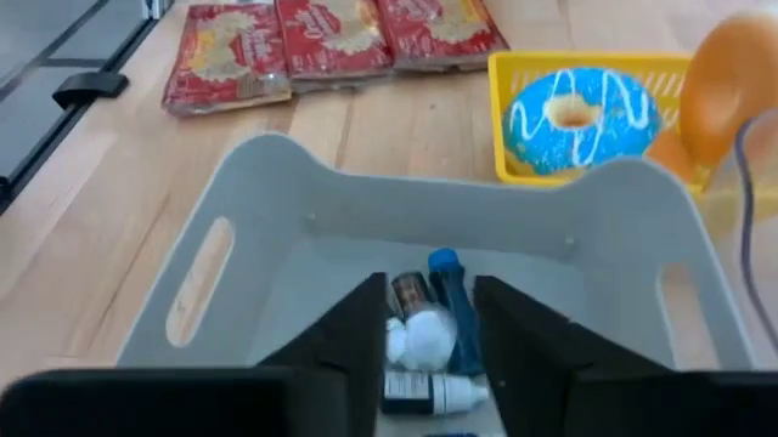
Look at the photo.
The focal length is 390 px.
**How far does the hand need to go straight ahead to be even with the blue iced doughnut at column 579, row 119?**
About 12.3 cm

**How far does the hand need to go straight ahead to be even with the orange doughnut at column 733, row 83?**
About 10.4 cm

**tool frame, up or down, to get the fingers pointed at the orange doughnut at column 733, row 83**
Up

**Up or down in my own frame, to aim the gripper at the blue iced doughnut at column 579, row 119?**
Up

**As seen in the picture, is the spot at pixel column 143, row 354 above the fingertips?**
No

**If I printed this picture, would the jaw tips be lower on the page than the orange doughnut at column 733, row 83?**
Yes

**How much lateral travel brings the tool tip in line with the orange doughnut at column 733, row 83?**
Right: 15.5 cm

